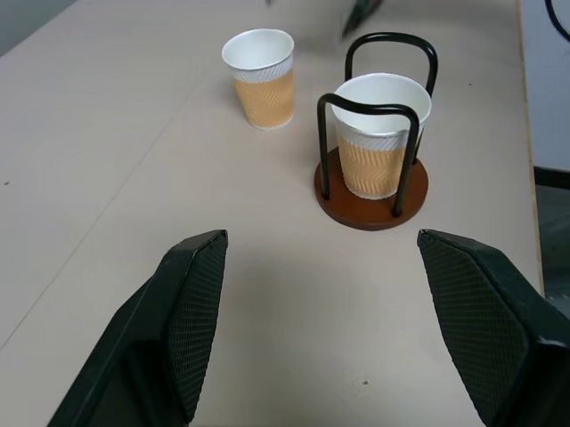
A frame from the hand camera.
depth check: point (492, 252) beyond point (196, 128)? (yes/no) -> No.
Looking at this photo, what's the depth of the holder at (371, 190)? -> About 12.1 inches.
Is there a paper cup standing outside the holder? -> Yes, one paper cup stands on the table outside the holder.
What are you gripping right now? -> Nothing, the gripper is empty.
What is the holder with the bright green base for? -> The holder's base is brown, not green, and it has a paper cup in it.
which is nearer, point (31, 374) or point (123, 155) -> Point (31, 374).
